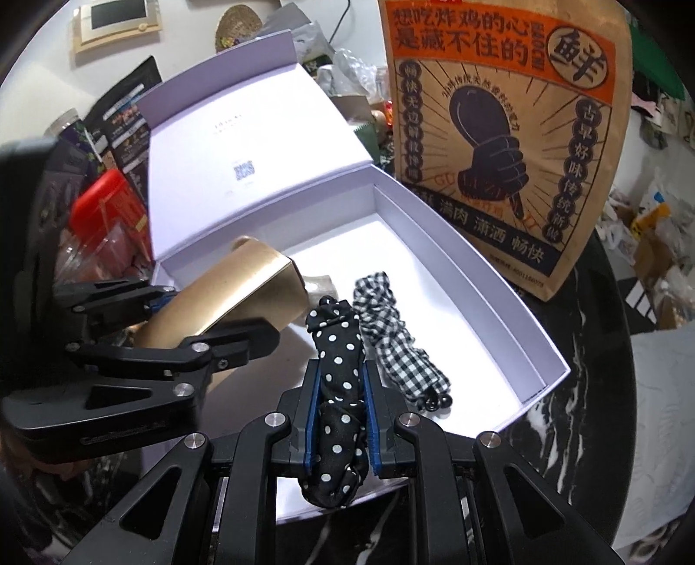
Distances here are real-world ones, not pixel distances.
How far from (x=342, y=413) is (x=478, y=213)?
0.160 meters

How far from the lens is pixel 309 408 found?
0.275 ft

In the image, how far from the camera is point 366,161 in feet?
0.717

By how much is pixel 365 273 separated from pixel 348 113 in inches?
7.96

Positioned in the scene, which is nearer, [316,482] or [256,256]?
[316,482]

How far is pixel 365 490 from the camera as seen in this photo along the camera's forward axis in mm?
119

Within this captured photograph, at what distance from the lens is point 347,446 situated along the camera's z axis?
0.275 feet

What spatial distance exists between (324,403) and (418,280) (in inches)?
5.26

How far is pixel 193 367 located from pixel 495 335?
0.159 metres

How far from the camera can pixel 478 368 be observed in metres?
0.149

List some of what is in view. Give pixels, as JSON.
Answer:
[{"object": "black-and-white checked hair tie", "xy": [395, 339]}, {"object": "black polka-dot fabric hair tie", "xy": [339, 383]}]

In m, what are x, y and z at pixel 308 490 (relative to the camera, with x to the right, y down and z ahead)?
(-0.012, 0.068, 0.075)

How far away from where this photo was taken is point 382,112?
12.62 inches

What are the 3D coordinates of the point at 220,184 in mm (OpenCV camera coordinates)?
(-113, -104, 216)

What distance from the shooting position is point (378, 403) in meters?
0.087

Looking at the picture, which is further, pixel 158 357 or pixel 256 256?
pixel 256 256

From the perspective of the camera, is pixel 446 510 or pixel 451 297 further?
pixel 451 297

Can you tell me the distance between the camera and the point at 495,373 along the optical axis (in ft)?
0.470
